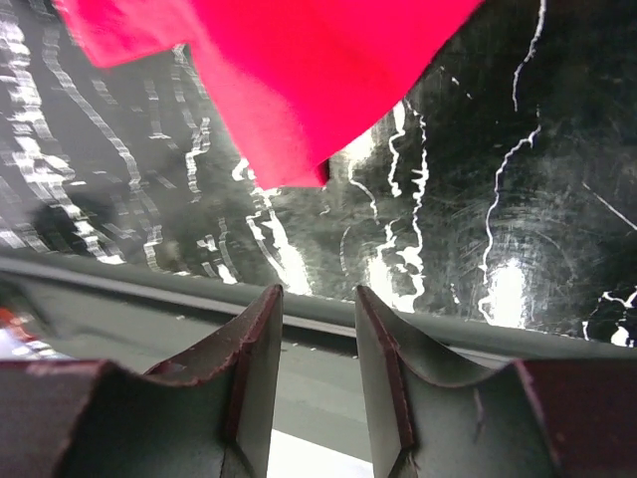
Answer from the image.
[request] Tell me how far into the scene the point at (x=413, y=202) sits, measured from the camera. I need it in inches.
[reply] 5.9 inches
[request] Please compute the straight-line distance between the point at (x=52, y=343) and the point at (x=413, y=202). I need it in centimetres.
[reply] 46.9 centimetres
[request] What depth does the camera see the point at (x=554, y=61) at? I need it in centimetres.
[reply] 10.6 centimetres
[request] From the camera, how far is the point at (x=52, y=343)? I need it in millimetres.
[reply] 441 millimetres
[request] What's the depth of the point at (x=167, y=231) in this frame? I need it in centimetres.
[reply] 22.7 centimetres
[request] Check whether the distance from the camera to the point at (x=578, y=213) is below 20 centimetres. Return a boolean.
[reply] true
